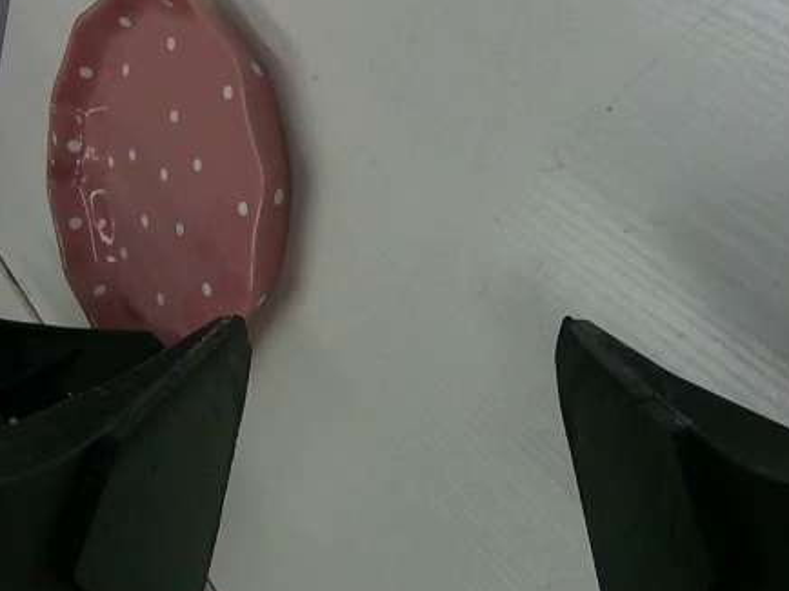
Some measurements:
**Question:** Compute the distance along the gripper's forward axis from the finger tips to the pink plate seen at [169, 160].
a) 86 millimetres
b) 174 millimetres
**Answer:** b)

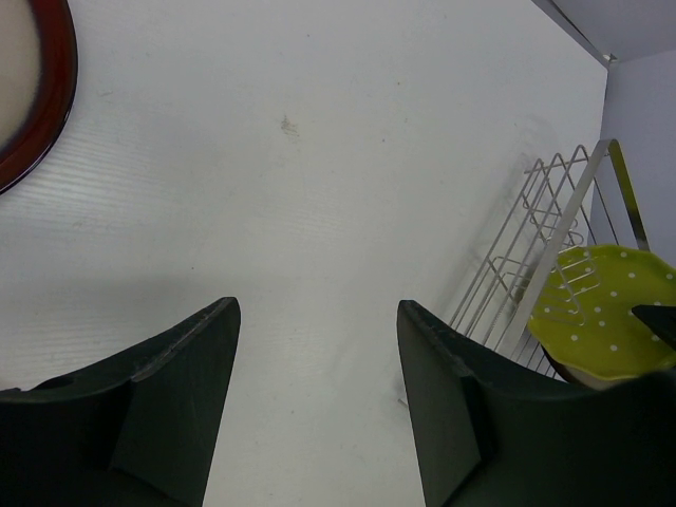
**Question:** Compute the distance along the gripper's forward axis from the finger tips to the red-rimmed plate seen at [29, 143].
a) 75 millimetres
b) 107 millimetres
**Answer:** b)

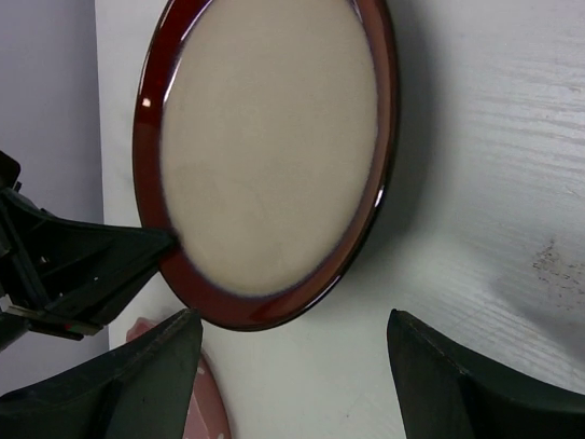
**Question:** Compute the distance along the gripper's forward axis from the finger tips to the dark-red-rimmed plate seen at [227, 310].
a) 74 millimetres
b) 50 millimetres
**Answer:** b)

